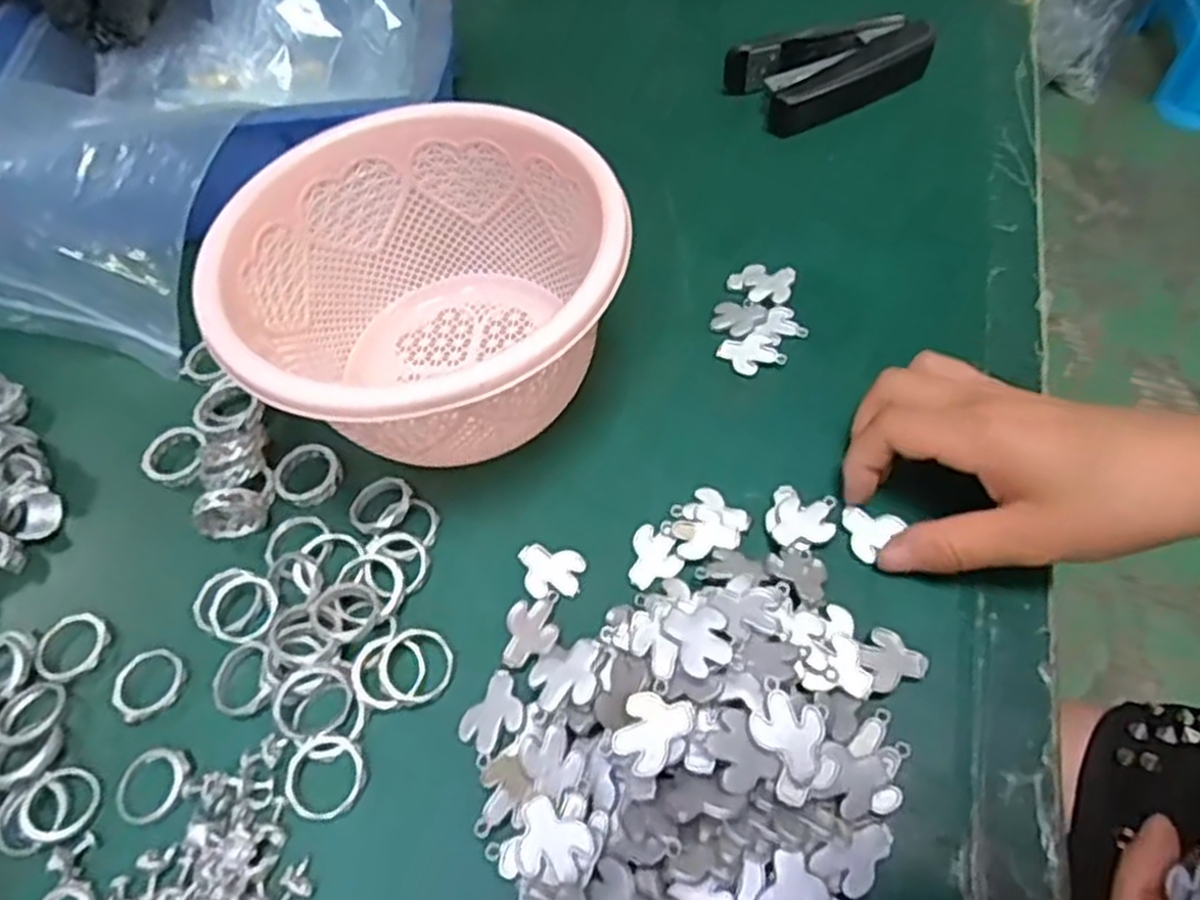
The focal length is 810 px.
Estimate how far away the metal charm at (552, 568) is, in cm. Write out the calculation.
Edge pixels: (520, 563), (586, 563)
True size ≈ 2.5 cm
Size in pixels = 586 - 520 = 66 px
Distance from the camera = focal length · true size / size in pixels = 810 · 2.5 / 66 = 30.7 cm
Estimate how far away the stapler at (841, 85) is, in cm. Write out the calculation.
Edge pixels: (723, 90), (935, 43)
True size ≈ 12.6 cm
Size in pixels = √((935 - 723)² + (90 - 43)²) = 217 px
Distance from the camera = focal length · true size / size in pixels = 810 · 12.6 / 217 = 47.0 cm
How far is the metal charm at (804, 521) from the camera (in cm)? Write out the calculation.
Edge pixels: (764, 519), (836, 519)
True size ≈ 2.7 cm
Size in pixels = 836 - 764 = 72 px
Distance from the camera = focal length · true size / size in pixels = 810 · 2.7 / 72 = 30.4 cm
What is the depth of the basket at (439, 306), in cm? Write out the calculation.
Edge pixels: (191, 281), (623, 278)
True size ≈ 17.1 cm
Size in pixels = √((623 - 191)² + (281 - 278)²) = 432 px
Distance from the camera = focal length · true size / size in pixels = 810 · 17.1 / 432 = 32.1 cm
